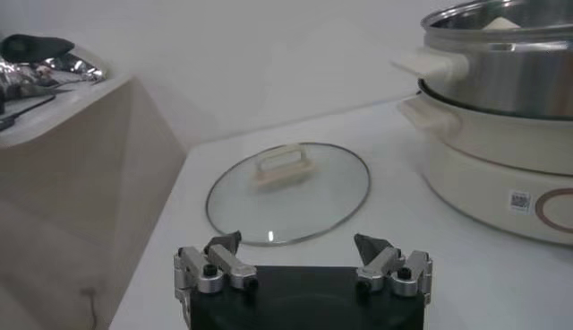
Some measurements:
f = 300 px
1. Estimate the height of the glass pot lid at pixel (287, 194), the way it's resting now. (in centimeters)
5.7 cm
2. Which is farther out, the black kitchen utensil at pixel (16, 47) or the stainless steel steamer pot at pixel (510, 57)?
The black kitchen utensil
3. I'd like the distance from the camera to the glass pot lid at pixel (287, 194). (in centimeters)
48.3 cm
